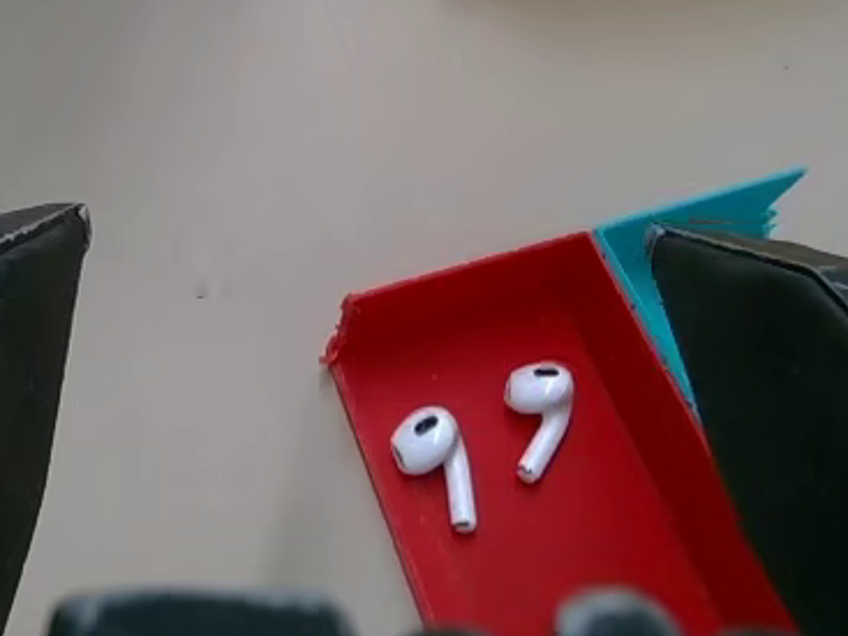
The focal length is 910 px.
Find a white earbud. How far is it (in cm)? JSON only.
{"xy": [541, 389], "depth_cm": 23.8}
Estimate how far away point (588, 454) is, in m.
0.237
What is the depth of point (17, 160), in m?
0.276
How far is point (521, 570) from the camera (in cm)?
21.8
